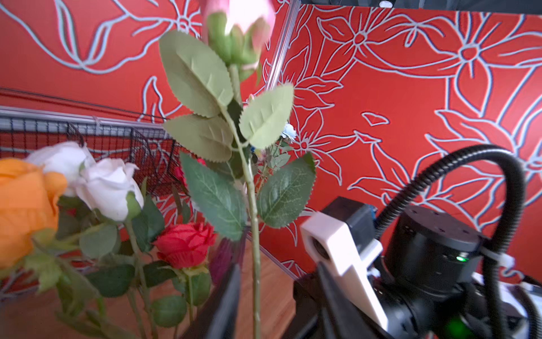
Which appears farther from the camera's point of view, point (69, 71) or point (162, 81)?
point (162, 81)

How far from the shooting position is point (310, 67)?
0.742 meters

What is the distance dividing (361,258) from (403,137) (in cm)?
58.1

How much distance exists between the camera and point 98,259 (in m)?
0.194

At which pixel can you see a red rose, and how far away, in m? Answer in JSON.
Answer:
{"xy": [185, 245], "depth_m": 0.240}

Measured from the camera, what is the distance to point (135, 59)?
0.438 meters

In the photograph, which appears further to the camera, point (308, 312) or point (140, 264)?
point (140, 264)

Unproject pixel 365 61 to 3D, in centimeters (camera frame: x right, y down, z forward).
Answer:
(30.1, -31.8, 63.7)

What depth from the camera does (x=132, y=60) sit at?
17.09 inches

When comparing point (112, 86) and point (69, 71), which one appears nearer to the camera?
point (69, 71)

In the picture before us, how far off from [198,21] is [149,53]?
155mm

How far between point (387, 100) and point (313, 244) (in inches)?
24.51

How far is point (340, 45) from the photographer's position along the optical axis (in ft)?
2.224

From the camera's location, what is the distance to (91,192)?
0.166 metres

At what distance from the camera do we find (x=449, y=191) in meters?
0.538

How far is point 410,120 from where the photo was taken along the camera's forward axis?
57.8cm

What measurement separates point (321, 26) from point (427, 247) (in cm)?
77.3

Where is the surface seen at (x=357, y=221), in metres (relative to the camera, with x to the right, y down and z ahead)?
(0.057, 0.038, 0.131)
